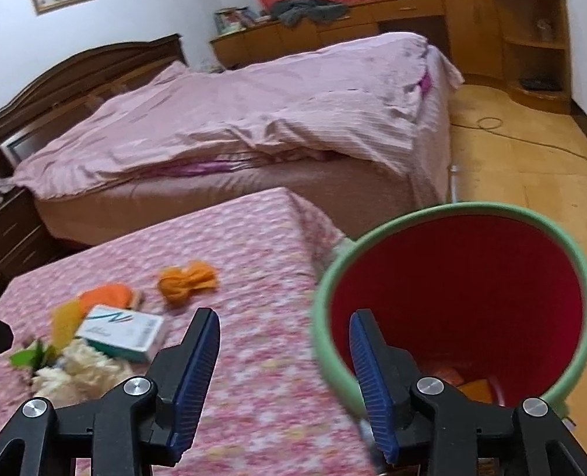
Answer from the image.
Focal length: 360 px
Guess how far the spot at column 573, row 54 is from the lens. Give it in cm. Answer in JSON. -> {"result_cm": 142.8}
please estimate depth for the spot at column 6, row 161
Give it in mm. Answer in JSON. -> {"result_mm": 1626}
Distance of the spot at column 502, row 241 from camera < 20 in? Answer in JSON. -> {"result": true}
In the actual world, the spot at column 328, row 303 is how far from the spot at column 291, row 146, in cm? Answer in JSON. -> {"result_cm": 60.8}
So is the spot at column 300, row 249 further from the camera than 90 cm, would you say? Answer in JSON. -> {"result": false}
